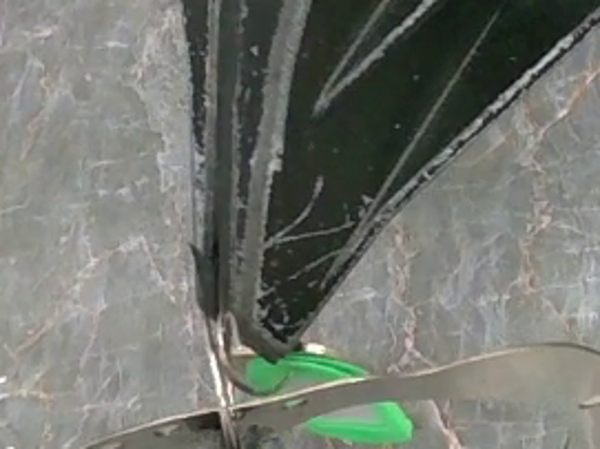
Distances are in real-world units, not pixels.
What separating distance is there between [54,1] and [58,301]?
0.161m

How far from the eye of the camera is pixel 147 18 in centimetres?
45.6

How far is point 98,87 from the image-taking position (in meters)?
0.446

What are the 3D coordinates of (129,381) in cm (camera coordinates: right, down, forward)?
(-6.9, 6.3, 37.7)

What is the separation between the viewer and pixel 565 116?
38.0cm

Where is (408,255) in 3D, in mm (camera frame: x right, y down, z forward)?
(41, 13, 371)

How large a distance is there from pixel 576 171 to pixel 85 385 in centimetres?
20.9

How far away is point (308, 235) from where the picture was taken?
0.141m

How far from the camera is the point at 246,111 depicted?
0.428 feet

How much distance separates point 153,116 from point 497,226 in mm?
161

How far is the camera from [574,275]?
0.352m

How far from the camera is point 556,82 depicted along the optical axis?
0.388 meters

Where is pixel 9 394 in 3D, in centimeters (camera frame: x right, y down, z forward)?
(-12.1, 7.1, 38.9)

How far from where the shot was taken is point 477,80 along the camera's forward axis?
0.498ft

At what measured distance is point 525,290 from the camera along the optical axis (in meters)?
0.354
